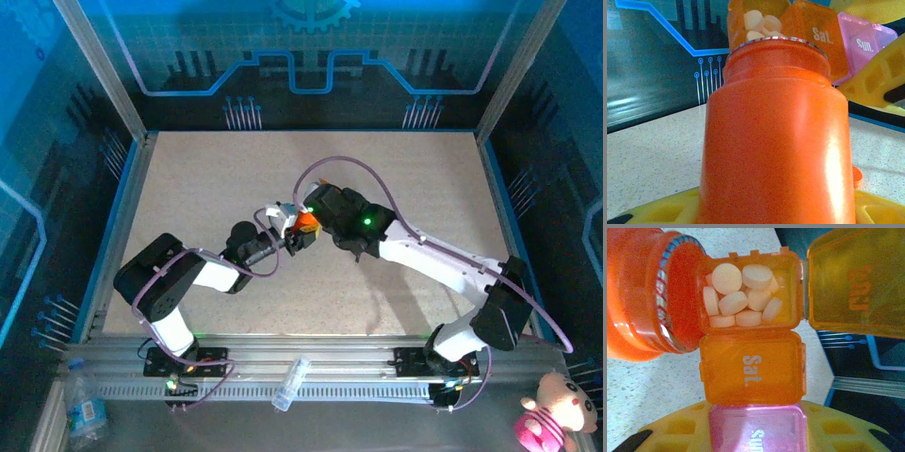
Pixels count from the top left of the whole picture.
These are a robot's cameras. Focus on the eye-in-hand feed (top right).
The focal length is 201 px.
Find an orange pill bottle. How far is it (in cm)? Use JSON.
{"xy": [776, 153], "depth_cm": 5.3}
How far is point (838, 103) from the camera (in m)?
0.063
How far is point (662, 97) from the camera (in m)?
0.529
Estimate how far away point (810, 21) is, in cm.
9.6
